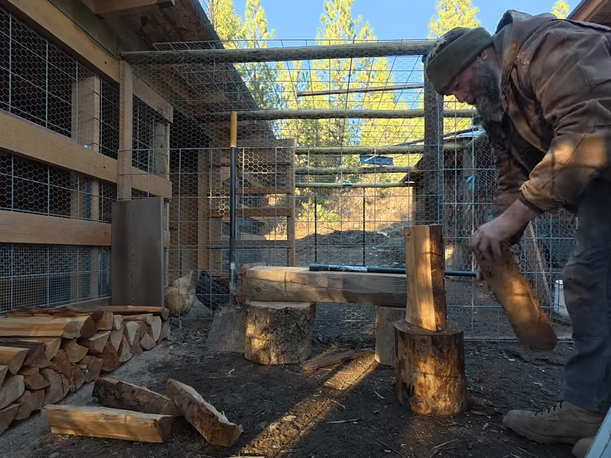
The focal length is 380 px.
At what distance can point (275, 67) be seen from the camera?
4.30m

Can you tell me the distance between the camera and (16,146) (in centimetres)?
257

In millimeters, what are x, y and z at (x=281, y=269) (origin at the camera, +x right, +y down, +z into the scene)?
(-175, 297, 2823)

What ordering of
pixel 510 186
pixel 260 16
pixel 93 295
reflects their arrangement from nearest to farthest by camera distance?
pixel 510 186 < pixel 93 295 < pixel 260 16

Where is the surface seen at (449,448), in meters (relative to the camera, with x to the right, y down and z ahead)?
(0.56, 0.85, 1.48)

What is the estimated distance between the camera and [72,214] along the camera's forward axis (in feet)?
10.8

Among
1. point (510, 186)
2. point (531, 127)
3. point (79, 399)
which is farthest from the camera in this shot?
point (79, 399)

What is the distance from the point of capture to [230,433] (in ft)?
4.90

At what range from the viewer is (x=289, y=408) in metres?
1.90

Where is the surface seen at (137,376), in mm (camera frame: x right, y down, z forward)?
(-1061, 932, 2456)

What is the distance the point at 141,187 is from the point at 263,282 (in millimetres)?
2127

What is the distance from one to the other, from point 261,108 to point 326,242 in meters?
4.21

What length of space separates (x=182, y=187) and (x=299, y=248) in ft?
8.12

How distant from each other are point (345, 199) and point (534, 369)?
6.44 m

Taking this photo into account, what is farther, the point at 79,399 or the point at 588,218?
the point at 79,399

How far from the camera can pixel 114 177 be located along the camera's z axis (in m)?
3.74

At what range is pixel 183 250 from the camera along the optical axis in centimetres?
554

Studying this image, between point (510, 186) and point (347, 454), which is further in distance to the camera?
point (510, 186)

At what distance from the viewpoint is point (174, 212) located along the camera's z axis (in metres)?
5.77

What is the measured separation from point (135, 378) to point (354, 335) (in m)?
1.77

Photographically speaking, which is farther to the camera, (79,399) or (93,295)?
(93,295)

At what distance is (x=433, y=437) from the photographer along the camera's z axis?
156 centimetres

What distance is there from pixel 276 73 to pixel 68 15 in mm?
2256
